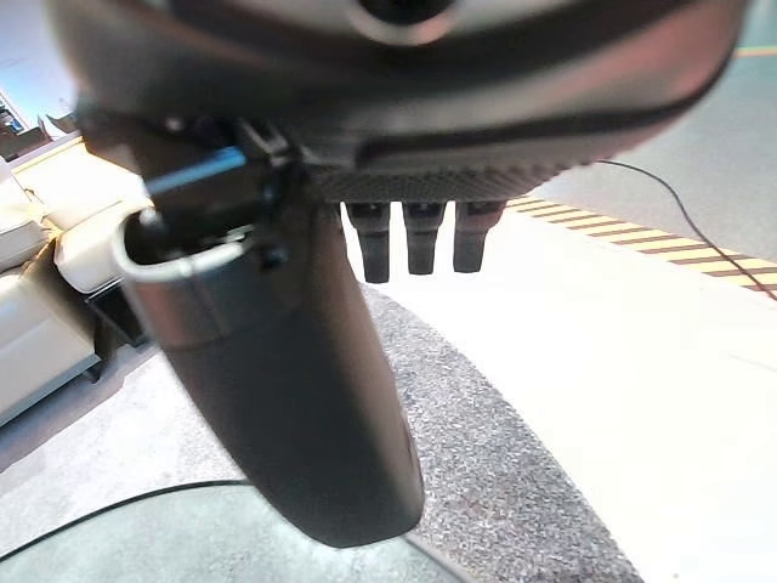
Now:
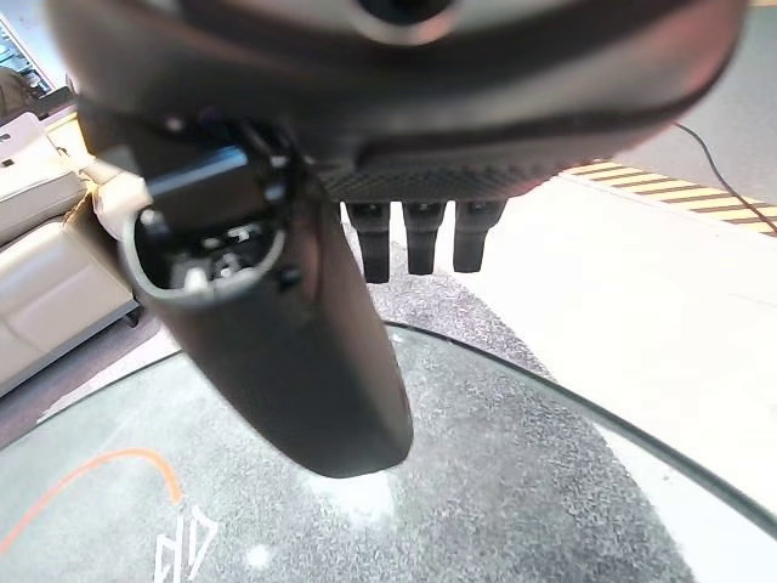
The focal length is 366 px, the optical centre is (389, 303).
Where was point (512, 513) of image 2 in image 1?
out of view
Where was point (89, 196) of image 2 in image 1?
[52, 242]
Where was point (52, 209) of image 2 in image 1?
[8, 261]
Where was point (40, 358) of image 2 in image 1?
out of view
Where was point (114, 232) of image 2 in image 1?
[76, 282]
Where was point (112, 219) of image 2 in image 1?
[75, 266]
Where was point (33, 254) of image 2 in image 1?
out of view
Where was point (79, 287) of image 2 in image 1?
[35, 342]
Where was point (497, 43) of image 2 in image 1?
on the gripper
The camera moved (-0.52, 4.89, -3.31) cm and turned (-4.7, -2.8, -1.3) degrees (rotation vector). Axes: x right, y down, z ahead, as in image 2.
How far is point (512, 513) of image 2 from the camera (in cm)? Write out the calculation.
Same point in image 1: out of view, so can't triangulate
Estimated depth ≈ 13.3 cm
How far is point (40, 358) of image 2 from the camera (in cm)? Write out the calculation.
Same point in image 1: out of view, so can't triangulate
Estimated depth ≈ 110.7 cm
